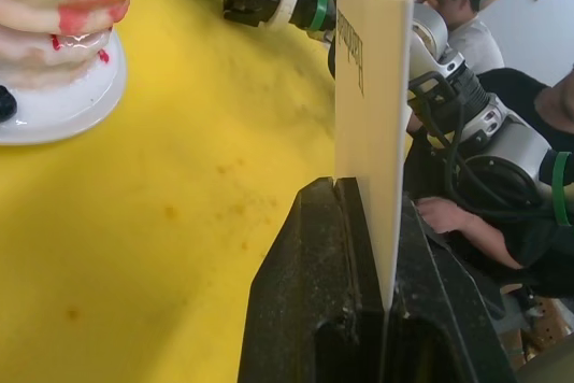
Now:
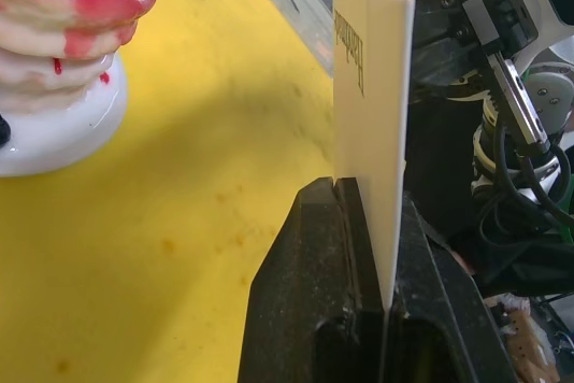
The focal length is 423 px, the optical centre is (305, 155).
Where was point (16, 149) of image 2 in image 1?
[23, 121]
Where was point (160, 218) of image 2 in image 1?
[162, 187]
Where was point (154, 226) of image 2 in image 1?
[155, 193]
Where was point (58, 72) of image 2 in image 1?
[56, 48]
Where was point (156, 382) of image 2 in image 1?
[158, 330]
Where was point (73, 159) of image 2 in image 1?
[76, 131]
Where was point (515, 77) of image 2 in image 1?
moved
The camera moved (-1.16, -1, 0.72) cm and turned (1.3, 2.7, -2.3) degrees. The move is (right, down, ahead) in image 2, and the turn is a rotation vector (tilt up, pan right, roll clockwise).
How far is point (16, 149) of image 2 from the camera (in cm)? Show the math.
In image 1: (23, 121)
Lens distortion: small
With the camera's turn undone = (23, 121) rotated by (-1.3, -2.7, 2.3) degrees = (-5, 118)
Disparity in y = 118 − 149 = -31 px
Pixels from centre = 118 − 155 = -37 px
Depth = (focal length × move down − pixels from centre × move ahead) ÷ disparity = (423 × (-1) − (-37) × 0.72) ÷ (-31) = (-423 − (-26.64)) ÷ (-31) = -396.36 ÷ (-31) = 12.8 cm
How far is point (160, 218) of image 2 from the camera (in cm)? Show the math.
In image 1: (162, 187)
Lens distortion: small
With the camera's turn undone = (162, 187) rotated by (-1.3, -2.7, 2.3) degrees = (138, 191)
Disparity in y = 191 − 218 = -27 px
Pixels from centre = 191 − 155 = 36 px
Depth = (focal length × move down − pixels from centre × move ahead) ÷ disparity = (423 × (-1) − 36 × 0.72) ÷ (-27) = (-423 − 25.92) ÷ (-27) = -448.92 ÷ (-27) = 16.6 cm
